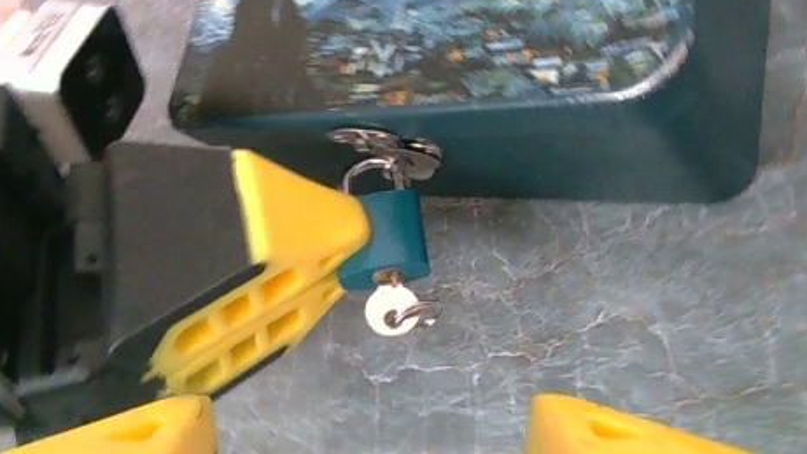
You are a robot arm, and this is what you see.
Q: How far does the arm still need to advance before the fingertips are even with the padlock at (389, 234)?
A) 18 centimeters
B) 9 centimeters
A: B
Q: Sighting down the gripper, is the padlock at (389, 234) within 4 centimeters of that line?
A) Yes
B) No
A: A
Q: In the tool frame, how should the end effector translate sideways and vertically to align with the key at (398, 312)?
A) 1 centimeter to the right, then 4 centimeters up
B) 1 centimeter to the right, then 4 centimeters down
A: B
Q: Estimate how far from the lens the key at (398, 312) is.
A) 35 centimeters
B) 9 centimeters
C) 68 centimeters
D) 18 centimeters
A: D
